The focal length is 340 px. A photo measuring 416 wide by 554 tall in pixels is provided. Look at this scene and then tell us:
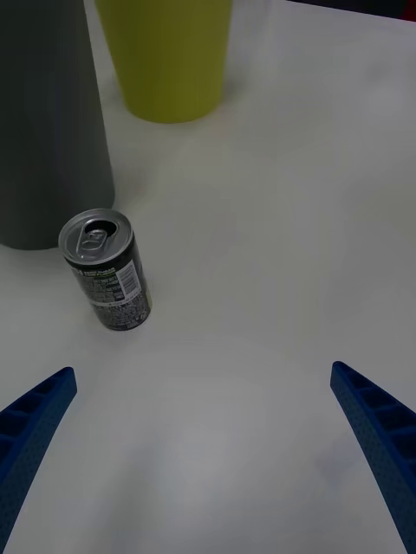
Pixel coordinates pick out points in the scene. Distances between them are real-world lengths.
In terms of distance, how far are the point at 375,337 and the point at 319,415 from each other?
0.094 meters

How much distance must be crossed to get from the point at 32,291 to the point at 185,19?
35.3 cm

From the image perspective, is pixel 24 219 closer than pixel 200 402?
No

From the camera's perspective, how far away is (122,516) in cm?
23.6

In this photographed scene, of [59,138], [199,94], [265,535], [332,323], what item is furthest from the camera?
[199,94]

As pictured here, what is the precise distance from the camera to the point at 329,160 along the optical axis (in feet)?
1.496

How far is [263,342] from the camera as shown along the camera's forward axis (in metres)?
0.309

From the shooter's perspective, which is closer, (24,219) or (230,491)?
(230,491)

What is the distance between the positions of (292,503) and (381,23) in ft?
2.886

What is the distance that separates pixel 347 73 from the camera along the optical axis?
588 millimetres

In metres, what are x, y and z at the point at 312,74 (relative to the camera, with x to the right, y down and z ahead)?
(0.183, -0.356, 0.586)

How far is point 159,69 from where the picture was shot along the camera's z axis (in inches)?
17.33

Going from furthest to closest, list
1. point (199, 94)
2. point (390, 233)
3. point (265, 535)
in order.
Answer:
point (199, 94), point (390, 233), point (265, 535)

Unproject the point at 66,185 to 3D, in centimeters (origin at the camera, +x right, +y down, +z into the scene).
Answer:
(-13.3, -8.8, 32.1)

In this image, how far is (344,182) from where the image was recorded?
43.2 cm

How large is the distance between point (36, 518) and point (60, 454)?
0.041 meters

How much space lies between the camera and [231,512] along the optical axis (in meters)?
0.237

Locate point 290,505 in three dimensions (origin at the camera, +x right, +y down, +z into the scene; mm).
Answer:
(60, 161, 240)

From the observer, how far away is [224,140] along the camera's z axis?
481 mm

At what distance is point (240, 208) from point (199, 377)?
20.9 cm

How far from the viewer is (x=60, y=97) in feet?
0.871

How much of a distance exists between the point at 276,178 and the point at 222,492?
34.9cm

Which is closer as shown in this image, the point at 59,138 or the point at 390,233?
the point at 59,138
